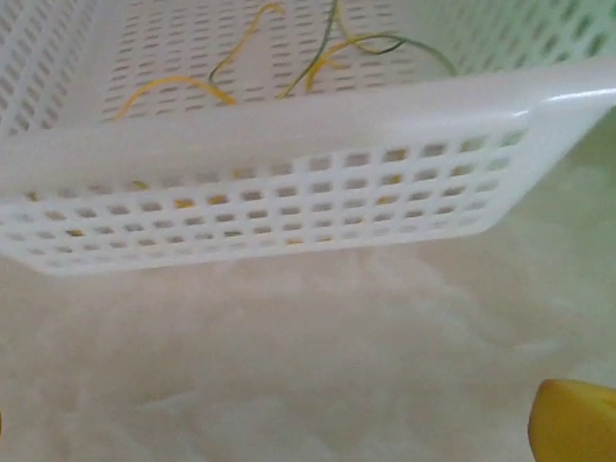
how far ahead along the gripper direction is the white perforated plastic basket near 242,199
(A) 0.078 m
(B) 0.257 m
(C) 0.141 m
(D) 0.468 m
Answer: A
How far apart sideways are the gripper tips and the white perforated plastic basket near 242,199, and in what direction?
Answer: 0.006 m to the left.
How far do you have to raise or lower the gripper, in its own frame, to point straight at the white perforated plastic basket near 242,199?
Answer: 0.004 m up.
